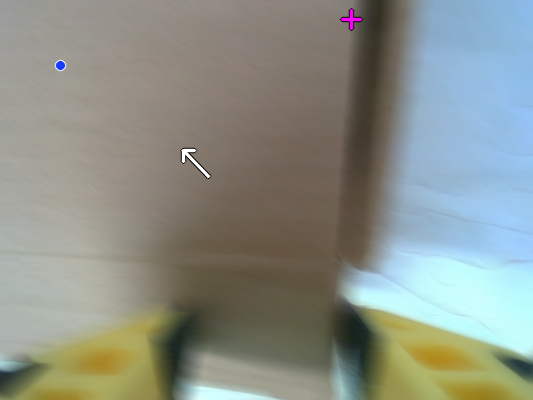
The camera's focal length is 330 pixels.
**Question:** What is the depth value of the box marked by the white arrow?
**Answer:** 90 millimetres

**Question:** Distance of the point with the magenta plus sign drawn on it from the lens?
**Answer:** 74 millimetres

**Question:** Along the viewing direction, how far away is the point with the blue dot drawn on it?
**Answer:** 87 millimetres

